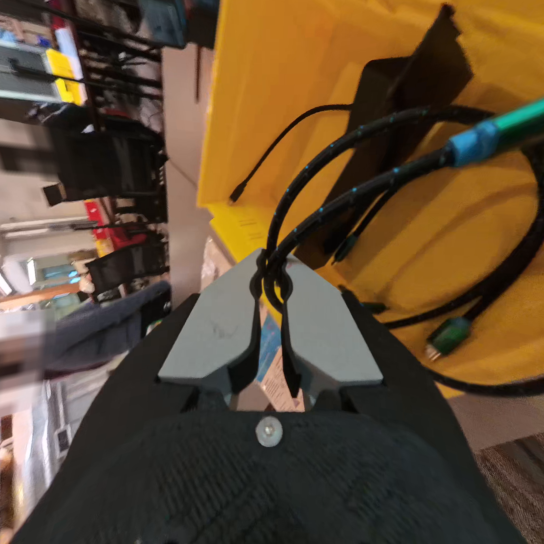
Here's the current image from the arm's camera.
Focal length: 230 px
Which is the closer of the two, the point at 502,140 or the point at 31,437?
point at 502,140

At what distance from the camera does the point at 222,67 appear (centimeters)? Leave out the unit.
18.5

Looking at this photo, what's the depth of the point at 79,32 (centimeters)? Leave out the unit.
137.0

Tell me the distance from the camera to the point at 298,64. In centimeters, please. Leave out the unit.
21.1

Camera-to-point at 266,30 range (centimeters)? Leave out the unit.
18.0

